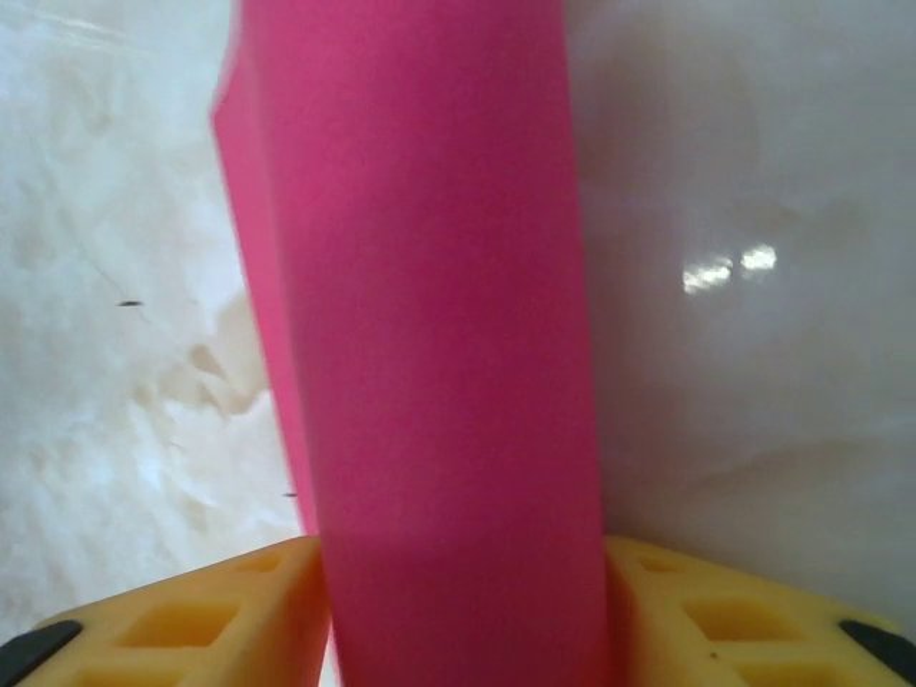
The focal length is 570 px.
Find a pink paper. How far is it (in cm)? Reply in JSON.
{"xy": [415, 118], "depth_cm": 6.5}
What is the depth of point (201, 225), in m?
0.133
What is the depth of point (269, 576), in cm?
7.5
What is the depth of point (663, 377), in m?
0.082
